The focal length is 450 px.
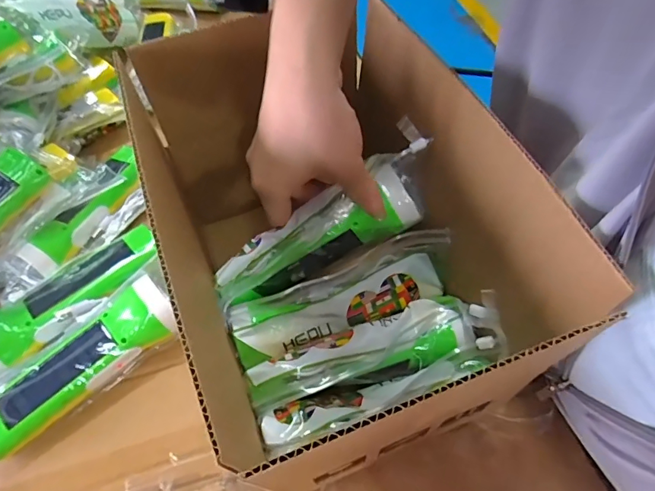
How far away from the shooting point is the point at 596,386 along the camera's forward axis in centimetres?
25.3

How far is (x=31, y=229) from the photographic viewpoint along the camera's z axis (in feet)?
1.30

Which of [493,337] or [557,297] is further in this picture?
[493,337]

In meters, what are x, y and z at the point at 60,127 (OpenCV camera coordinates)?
(-0.295, -0.130, 0.500)

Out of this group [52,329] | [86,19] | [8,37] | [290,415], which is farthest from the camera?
[86,19]

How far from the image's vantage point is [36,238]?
1.300 feet

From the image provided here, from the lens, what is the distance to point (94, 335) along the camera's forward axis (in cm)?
35.7

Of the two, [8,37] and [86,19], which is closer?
[8,37]

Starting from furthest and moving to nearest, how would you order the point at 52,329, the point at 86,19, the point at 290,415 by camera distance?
the point at 86,19 → the point at 52,329 → the point at 290,415

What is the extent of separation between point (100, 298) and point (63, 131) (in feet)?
0.75

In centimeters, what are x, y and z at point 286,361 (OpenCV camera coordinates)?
(-2.8, 7.9, 30.7)

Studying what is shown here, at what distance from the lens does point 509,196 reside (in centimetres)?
25.4

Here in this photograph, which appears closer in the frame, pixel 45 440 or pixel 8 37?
pixel 45 440

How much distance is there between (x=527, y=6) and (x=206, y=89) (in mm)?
213

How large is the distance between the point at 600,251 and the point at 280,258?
214 millimetres

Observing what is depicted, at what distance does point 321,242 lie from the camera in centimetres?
34.2

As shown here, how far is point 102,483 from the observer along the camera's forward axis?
336mm

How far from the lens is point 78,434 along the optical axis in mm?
356

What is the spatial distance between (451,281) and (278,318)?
135mm

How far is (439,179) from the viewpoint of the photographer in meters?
0.32

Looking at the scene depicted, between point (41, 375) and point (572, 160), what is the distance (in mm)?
390

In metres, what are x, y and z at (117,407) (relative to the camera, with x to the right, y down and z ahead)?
(-0.170, 0.131, 0.365)

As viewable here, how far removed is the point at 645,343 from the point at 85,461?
37.9 centimetres
